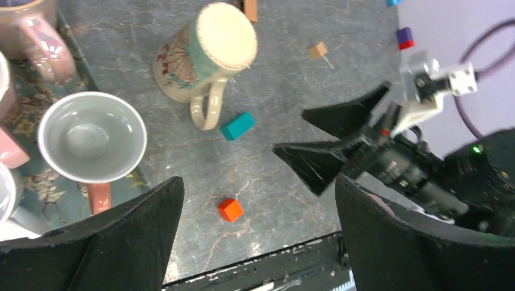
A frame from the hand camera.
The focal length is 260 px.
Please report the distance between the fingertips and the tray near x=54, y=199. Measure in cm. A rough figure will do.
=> My estimate: 27 cm.
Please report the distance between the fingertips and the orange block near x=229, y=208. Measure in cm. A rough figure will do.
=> My estimate: 26 cm.
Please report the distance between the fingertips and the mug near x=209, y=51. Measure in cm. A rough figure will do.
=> My estimate: 17 cm.
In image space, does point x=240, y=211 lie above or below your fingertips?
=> In the photo, point x=240, y=211 is below the fingertips.
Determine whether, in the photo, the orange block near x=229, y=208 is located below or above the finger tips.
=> The orange block near x=229, y=208 appears below the finger tips in the photo.
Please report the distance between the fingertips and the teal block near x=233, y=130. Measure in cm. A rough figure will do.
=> My estimate: 27 cm.
